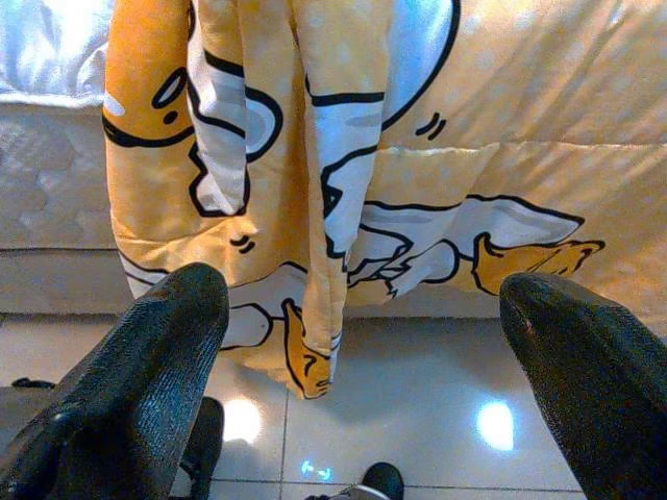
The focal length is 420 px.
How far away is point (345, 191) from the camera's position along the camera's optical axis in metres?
0.292

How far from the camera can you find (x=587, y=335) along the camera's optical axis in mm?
71

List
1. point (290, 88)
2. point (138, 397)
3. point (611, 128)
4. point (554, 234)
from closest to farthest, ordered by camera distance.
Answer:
point (138, 397)
point (290, 88)
point (611, 128)
point (554, 234)

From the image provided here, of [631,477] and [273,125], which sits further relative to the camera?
[273,125]

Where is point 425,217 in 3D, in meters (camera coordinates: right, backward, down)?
(0.088, -0.371, -0.023)

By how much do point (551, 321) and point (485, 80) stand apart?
24.5 cm

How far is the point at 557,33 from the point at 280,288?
0.329 meters

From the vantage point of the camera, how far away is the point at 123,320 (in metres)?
0.073

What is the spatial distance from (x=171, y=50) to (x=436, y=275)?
13.55 inches

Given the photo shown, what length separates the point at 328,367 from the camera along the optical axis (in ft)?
1.534

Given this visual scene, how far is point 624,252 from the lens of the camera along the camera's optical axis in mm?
423

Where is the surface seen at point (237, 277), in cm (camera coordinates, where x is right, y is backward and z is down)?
(-7.4, -35.1, 2.8)

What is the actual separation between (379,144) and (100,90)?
0.202m

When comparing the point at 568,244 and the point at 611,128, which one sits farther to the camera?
the point at 568,244

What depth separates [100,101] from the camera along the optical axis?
0.975 ft

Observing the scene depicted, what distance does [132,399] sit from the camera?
0.061 metres

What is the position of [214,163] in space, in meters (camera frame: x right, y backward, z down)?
(-0.075, -0.281, -0.054)

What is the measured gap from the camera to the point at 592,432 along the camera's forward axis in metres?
0.071

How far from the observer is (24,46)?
1.004 ft

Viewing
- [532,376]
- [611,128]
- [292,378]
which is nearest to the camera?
[532,376]

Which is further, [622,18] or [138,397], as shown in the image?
[622,18]

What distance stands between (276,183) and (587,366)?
233 millimetres
